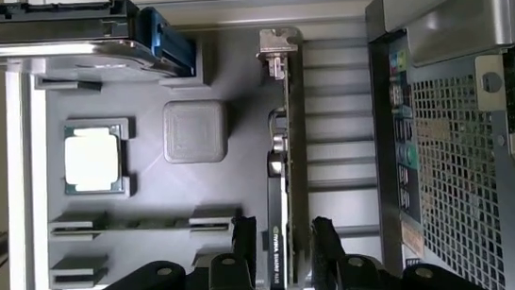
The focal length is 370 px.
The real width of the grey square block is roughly 3 cm.
